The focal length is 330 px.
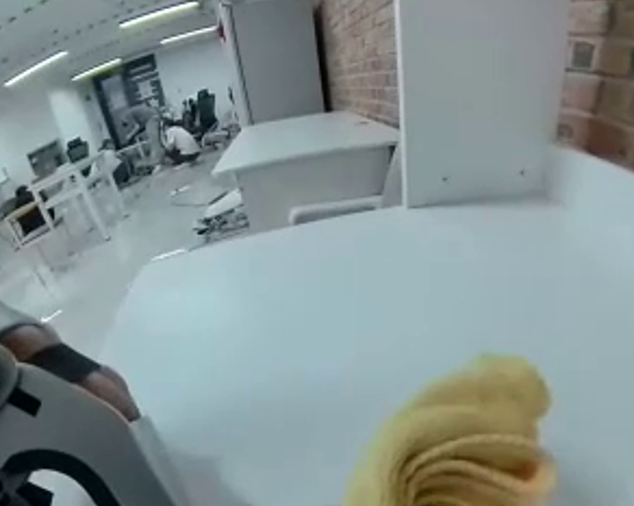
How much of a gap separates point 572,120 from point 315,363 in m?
0.548

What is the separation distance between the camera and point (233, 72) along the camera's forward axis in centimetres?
210.9

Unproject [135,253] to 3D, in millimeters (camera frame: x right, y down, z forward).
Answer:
(-1570, -55, 2833)

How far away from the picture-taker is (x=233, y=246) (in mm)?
430

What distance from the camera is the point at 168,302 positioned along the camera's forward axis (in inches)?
13.39

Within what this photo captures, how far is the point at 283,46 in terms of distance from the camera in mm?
2042

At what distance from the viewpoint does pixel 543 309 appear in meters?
0.222

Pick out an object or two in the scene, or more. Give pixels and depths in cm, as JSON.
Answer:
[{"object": "cloth", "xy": [441, 448], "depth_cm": 8.1}]

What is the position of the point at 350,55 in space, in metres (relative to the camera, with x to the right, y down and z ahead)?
(0.134, -1.003, 1.632)

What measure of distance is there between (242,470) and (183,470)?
0.130 ft

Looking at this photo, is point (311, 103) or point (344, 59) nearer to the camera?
point (344, 59)

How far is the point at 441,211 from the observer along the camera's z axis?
1.377 ft

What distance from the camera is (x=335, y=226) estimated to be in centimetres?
42.1

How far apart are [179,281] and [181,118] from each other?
200.92 inches

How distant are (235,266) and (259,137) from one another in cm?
117.2

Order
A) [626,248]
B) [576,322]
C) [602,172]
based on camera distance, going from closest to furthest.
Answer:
[576,322] < [626,248] < [602,172]

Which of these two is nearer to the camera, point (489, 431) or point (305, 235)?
point (489, 431)

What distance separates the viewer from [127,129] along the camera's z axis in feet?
15.017
